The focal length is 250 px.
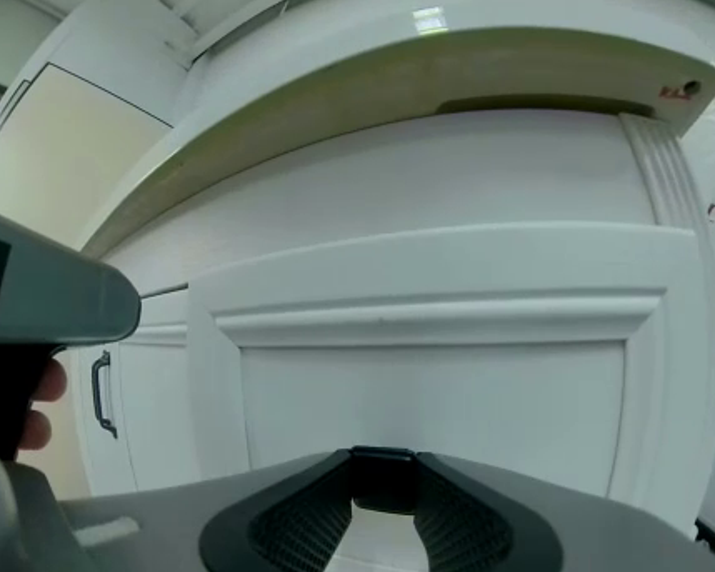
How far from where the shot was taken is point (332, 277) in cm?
12.2

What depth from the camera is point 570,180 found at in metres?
0.114

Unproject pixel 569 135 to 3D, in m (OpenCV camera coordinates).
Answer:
(0.125, -0.100, 0.117)

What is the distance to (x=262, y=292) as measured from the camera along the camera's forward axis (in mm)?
135

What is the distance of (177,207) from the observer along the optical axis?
25.1 cm

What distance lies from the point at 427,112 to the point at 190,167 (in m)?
0.197

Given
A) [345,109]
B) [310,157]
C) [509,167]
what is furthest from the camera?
[310,157]

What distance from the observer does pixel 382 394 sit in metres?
0.116

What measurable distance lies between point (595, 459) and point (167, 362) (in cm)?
35.0

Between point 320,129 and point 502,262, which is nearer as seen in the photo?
point 502,262

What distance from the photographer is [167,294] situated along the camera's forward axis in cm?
22.9

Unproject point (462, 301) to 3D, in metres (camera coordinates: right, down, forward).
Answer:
(0.045, 0.006, 0.103)

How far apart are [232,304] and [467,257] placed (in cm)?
12.8

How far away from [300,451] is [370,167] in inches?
7.12

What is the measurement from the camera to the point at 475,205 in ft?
0.435

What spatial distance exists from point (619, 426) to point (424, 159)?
0.186 metres

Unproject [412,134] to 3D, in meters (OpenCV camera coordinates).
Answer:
(0.033, -0.101, 0.157)

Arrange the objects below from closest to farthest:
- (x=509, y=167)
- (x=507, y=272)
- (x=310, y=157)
(x=507, y=272)
(x=509, y=167)
(x=310, y=157)

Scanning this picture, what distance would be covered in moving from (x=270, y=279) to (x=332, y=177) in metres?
0.086

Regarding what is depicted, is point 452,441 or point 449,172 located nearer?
point 452,441

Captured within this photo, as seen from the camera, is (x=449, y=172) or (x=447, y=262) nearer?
(x=447, y=262)

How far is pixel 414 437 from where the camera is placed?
0.353 feet

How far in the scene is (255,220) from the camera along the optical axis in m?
0.195
